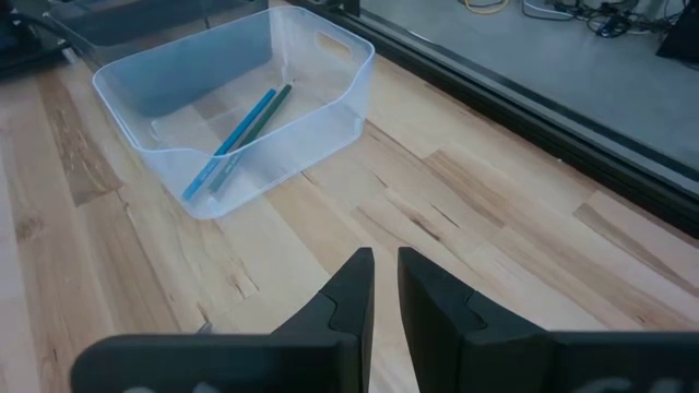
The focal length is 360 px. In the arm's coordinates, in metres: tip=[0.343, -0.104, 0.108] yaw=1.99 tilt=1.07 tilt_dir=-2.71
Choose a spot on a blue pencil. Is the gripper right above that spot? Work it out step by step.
Blue pencil: pixel (234, 137)
Spot straight below the gripper: (370, 374)
Error right in the picture ~ -0.121 m
Error up in the picture ~ 0.202 m
Picture right, in the arm's axes = (cos(yaw), sin(yaw)) = (cos(1.99), sin(1.99)) = (-0.407, 0.913)
Picture up, in the arm's axes = (-sin(yaw), cos(yaw)) = (-0.913, -0.407)
Move = error right * picture right + error up * picture up = -0.121 * (-0.407, 0.913) + 0.202 * (-0.913, -0.407) = (-0.135, -0.193) m
Target = tip + move = (0.343, -0.104) + (-0.135, -0.193) = (0.208, -0.297) m
Length of the move = sqrt((-0.135)**2 + (-0.193)**2) = 0.236 m
Lined up (within 0.02 m)? 0.236 >= 0.02, so no
